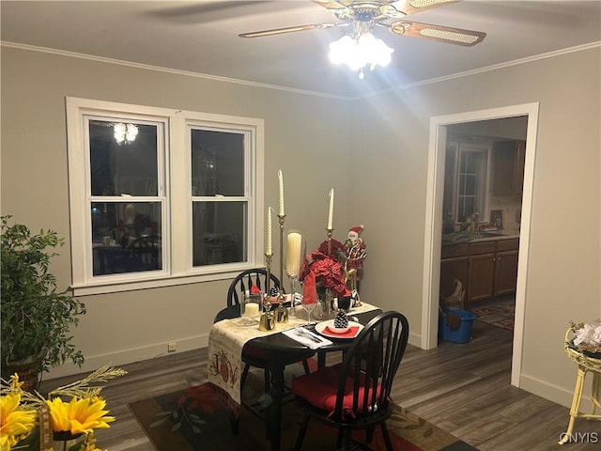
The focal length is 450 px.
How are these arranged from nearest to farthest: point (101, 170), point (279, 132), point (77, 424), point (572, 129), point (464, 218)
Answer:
point (77, 424) → point (572, 129) → point (101, 170) → point (279, 132) → point (464, 218)

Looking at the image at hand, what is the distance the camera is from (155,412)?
2.99 metres

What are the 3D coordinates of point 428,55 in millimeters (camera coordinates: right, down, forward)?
(924, -1222, 3234)

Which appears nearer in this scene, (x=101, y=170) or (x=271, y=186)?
(x=101, y=170)

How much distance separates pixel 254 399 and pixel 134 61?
2685 millimetres

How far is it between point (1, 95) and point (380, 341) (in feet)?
9.85

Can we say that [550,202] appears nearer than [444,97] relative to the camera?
Yes

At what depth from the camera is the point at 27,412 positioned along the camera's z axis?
0.92 m

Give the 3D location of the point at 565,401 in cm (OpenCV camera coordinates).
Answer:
(187, 124, 316)

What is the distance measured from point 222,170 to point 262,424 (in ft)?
7.59

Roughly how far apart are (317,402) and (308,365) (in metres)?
1.15

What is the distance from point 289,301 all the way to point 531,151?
2.06m

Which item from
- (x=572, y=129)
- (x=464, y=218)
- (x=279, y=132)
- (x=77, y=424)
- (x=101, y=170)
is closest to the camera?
(x=77, y=424)

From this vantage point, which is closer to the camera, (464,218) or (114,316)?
(114,316)

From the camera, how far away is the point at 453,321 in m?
4.42

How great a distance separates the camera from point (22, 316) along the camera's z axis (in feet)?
8.95

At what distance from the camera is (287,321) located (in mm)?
2604

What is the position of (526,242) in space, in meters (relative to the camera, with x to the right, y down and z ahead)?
(1.68, 0.13, 3.33)

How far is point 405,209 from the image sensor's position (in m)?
4.30

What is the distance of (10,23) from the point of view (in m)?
2.69

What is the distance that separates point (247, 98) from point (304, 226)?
1402mm

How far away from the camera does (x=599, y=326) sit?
2.63 metres

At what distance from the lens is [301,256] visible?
2.58 m
